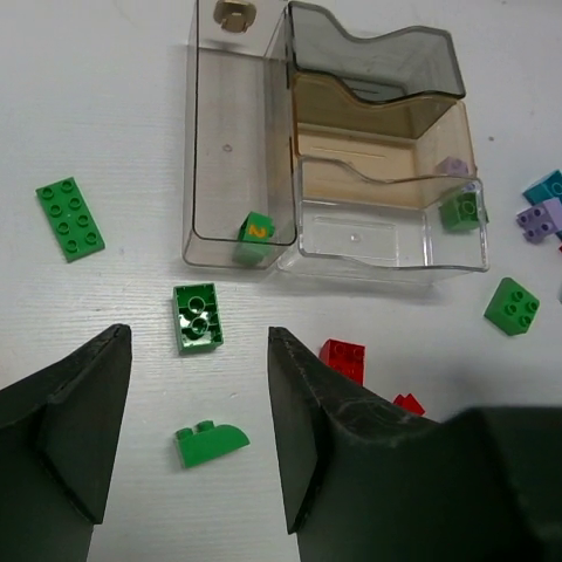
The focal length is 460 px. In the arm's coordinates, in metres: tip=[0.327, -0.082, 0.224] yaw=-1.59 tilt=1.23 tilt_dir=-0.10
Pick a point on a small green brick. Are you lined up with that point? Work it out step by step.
Small green brick: pixel (194, 301)
Going straight down, the gripper lands at: (145, 399)
Offset right in the picture ≈ 0.034 m
Offset up in the picture ≈ 0.073 m
Picture right, in the arm's axes = (cos(yaw), sin(yaw)) = (cos(-1.59), sin(-1.59)) = (-0.019, -1.000)
Picture up, in the arm's axes = (-sin(yaw), cos(yaw)) = (1.000, -0.019)
Move = offset right × picture right + offset up × picture up = 0.034 × (-0.019, -1.000) + 0.073 × (1.000, -0.019) = (0.072, -0.035) m
Goal = tip + move = (0.327, -0.082) + (0.072, -0.035) = (0.399, -0.117) m
Length of the move = √(0.072² + (-0.035)²) = 0.080 m
Lined up (within 0.02 m)? 0.080 ≥ 0.02, so no
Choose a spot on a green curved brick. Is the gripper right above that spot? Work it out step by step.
Green curved brick: pixel (203, 445)
Going straight down, the gripper lands at: (145, 399)
Offset right in the picture ≈ 0.039 m
Offset up in the picture ≈ -0.033 m
Picture right, in the arm's axes = (cos(yaw), sin(yaw)) = (cos(-1.59), sin(-1.59)) = (-0.019, -1.000)
Picture up, in the arm's axes = (-sin(yaw), cos(yaw)) = (1.000, -0.019)
Move = offset right × picture right + offset up × picture up = 0.039 × (-0.019, -1.000) + (-0.033) × (1.000, -0.019) = (-0.034, -0.038) m
Goal = tip + move = (0.327, -0.082) + (-0.034, -0.038) = (0.293, -0.120) m
Length of the move = √((-0.034)² + (-0.038)²) = 0.051 m
Lined up (within 0.02 m)? 0.051 ≥ 0.02, so no
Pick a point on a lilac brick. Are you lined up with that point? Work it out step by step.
Lilac brick: pixel (543, 219)
Going straight down, the gripper lands at: (145, 399)
Offset right in the picture ≈ 0.370 m
Offset up in the picture ≈ 0.172 m
Picture right, in the arm's axes = (cos(yaw), sin(yaw)) = (cos(-1.59), sin(-1.59)) = (-0.019, -1.000)
Picture up, in the arm's axes = (-sin(yaw), cos(yaw)) = (1.000, -0.019)
Move = offset right × picture right + offset up × picture up = 0.370 × (-0.019, -1.000) + 0.172 × (1.000, -0.019) = (0.165, -0.373) m
Goal = tip + move = (0.327, -0.082) + (0.165, -0.373) = (0.492, -0.455) m
Length of the move = √(0.165² + (-0.373)²) = 0.408 m
Lined up (within 0.02 m)? 0.408 ≥ 0.02, so no
